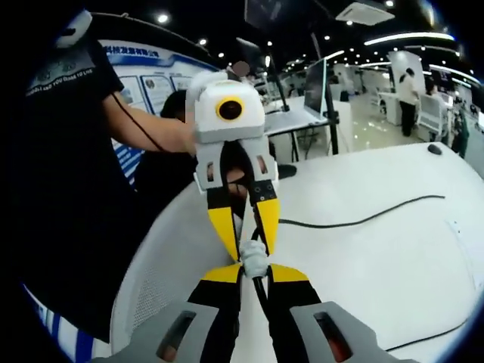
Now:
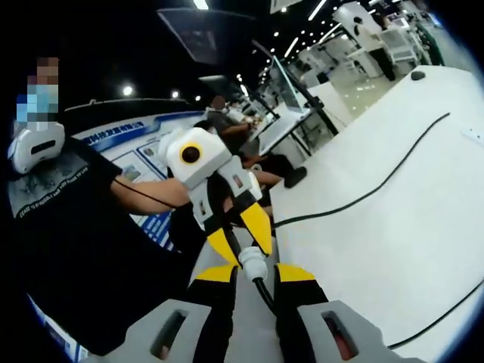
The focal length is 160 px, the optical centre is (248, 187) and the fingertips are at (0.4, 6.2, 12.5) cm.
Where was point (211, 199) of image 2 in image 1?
[222, 167]
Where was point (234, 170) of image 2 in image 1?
[260, 150]
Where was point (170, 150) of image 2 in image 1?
[209, 95]
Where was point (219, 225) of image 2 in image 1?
[227, 203]
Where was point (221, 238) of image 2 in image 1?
[227, 218]
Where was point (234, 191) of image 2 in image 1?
[255, 173]
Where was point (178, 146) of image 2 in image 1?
[221, 95]
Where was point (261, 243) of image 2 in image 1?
[268, 242]
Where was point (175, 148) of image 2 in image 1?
[215, 95]
